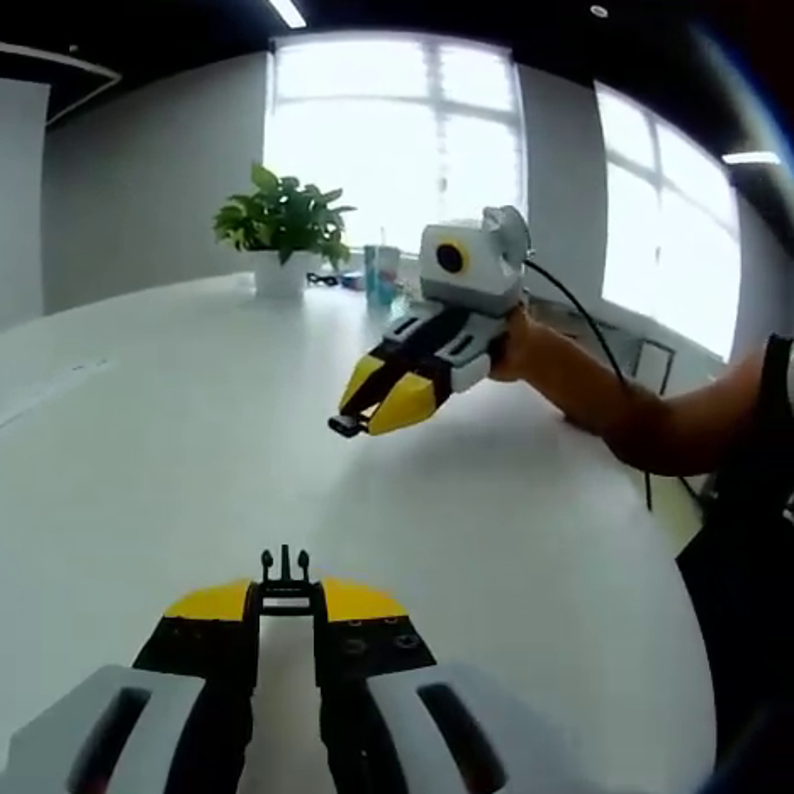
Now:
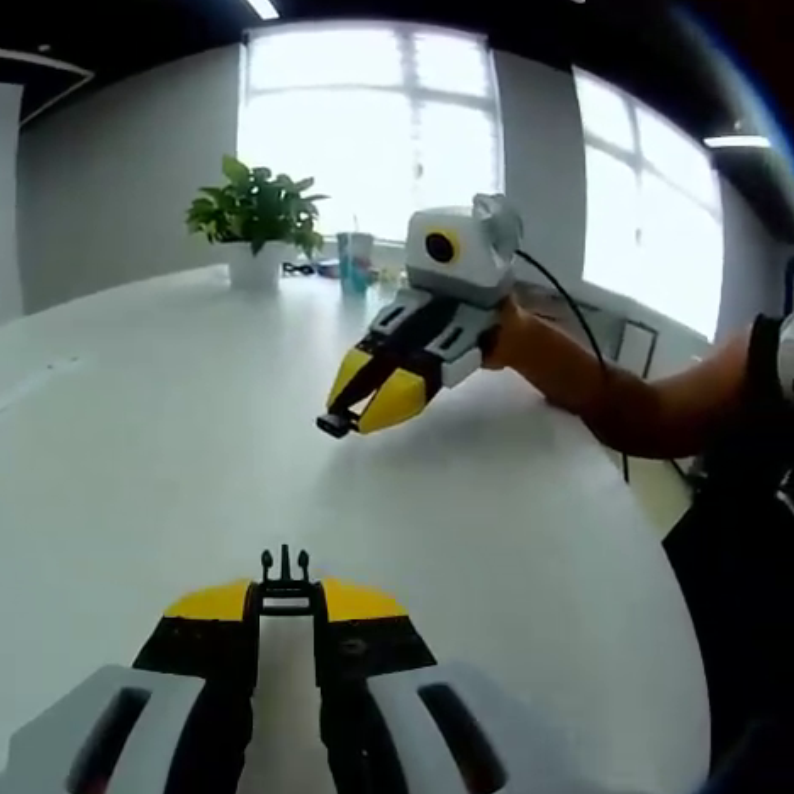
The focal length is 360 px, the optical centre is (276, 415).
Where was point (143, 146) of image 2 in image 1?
[170, 152]
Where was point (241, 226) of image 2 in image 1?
[269, 235]
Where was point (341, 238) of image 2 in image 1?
[368, 250]
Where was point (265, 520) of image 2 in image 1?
[279, 521]
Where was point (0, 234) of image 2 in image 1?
[27, 234]
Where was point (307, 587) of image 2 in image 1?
on the gripper
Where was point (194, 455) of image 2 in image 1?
[213, 456]
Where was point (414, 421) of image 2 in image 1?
[425, 426]
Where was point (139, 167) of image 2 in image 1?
[167, 172]
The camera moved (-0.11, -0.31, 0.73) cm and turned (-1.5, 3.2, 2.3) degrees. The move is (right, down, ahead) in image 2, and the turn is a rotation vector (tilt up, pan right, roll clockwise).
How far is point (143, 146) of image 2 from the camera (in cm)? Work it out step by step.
Match in image 1: (170, 152)
Lens distortion: too large to triangulate
Depth ≈ 189.8 cm
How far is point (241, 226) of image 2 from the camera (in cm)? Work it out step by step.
Match in image 1: (269, 235)
Lens distortion: too large to triangulate
Depth ≈ 75.9 cm
